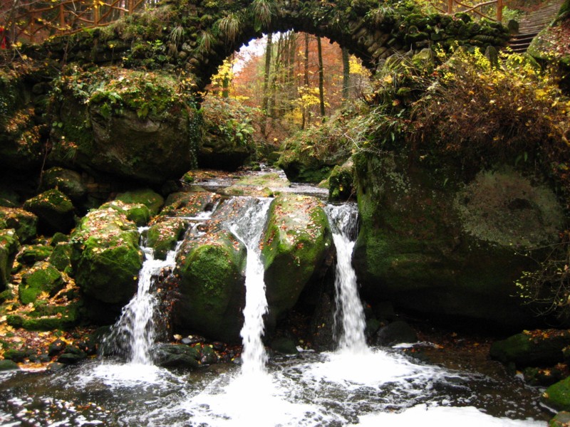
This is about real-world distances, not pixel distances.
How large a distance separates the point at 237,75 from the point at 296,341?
79.1 ft

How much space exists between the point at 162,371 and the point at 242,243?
2.40 m

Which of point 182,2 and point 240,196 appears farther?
point 182,2

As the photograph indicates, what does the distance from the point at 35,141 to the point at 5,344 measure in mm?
5579

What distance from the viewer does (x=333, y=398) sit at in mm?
5172

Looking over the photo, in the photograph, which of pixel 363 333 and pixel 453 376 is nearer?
pixel 453 376

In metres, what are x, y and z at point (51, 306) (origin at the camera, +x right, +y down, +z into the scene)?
(-3.92, 1.56, 6.82)

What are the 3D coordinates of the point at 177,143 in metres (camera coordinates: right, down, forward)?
(-2.45, -1.59, 9.20)

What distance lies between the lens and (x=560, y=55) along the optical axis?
6.56 metres

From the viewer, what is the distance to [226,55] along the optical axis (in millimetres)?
11086

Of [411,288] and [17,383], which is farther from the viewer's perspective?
[411,288]

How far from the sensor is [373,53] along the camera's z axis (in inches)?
408

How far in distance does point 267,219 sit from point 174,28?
20.2 ft

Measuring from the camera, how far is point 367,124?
6918mm

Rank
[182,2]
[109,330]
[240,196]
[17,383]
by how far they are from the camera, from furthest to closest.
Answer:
[182,2] → [240,196] → [109,330] → [17,383]

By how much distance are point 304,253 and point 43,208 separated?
6172 millimetres

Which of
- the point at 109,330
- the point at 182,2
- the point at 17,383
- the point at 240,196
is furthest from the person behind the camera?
the point at 182,2

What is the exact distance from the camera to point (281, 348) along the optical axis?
21.3 feet

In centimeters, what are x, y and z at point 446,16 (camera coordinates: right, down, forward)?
(377, -462, 948)

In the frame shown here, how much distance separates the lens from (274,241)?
266 inches

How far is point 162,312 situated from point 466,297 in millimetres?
5004

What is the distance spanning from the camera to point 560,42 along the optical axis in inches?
275

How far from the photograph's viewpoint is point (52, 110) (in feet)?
32.2
